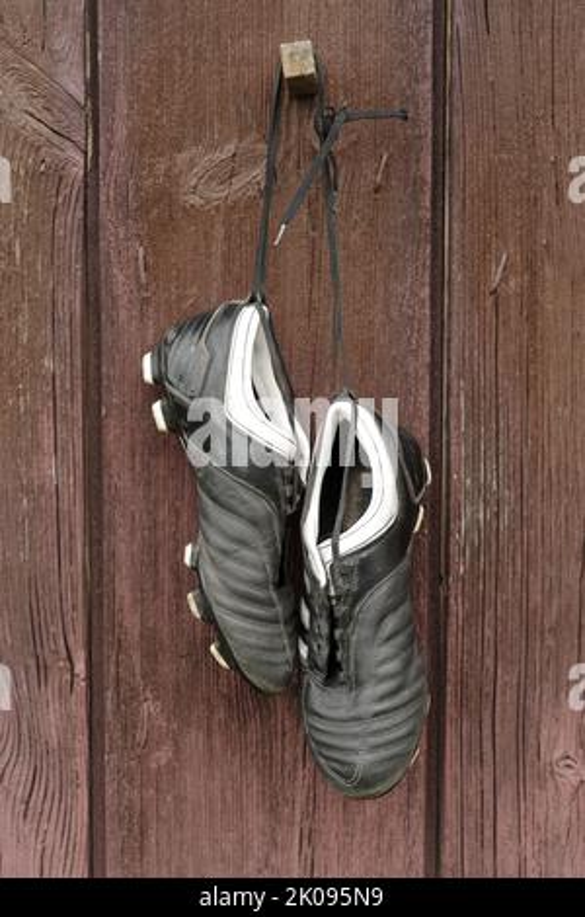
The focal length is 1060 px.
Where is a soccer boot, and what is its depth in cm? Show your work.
Position in the image: (363, 601)
Edge pixels: (348, 395), (363, 797)
Size in the image = √((363 − 348)² + (797 − 395)²) = 402 px
Physical size ≈ 28.0 cm
Distance from the camera = focal length × physical size / size in the image = 1060 × 28.0 / 402 = 73.8 cm
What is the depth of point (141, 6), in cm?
82.3
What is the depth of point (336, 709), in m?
0.740
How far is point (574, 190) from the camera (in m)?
0.824
